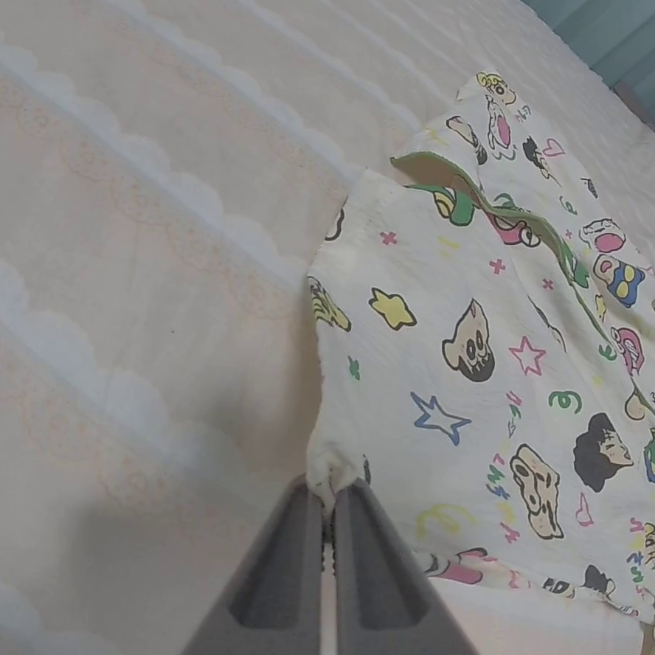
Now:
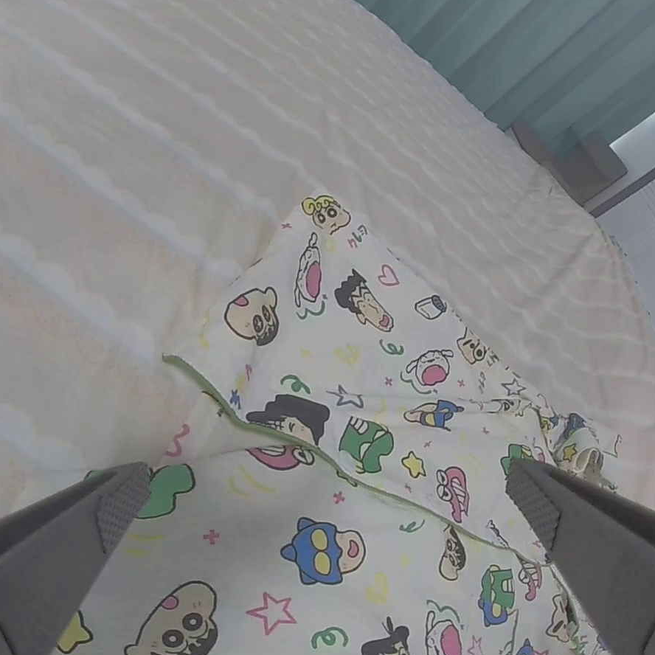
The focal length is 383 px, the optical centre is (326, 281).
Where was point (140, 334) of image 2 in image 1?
[330, 144]
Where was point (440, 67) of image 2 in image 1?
[542, 20]
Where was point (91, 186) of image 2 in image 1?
[268, 22]
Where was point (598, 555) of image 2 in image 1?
on the gripper
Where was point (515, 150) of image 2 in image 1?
[621, 105]
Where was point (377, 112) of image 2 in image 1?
[500, 36]
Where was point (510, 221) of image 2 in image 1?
[625, 162]
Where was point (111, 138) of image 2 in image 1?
out of view
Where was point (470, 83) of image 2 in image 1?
[572, 38]
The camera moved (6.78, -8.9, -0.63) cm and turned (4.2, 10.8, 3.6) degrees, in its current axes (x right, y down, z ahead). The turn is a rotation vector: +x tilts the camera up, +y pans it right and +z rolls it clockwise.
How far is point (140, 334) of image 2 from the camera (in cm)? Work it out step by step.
In image 1: (330, 144)
Lens distortion: too large to triangulate
Depth: about 20.8 cm
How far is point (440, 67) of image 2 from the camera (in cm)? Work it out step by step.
In image 1: (542, 20)
Lens distortion: too large to triangulate
Depth: about 131.6 cm
